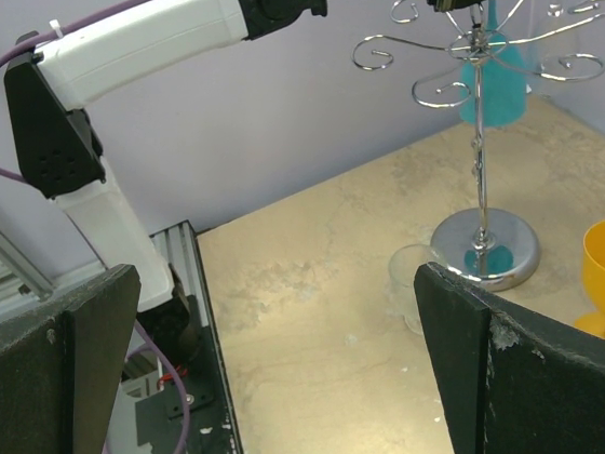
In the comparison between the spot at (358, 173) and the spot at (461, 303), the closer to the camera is the spot at (461, 303).
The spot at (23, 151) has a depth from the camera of 41 cm.
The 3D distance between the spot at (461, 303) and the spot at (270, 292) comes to 64 cm.
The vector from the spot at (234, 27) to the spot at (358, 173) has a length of 51 cm.
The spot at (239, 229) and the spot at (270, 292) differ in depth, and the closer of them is the spot at (270, 292).
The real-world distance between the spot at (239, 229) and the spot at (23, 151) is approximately 48 cm.
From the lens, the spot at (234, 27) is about 41 cm away.
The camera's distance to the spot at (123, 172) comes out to 81 cm.
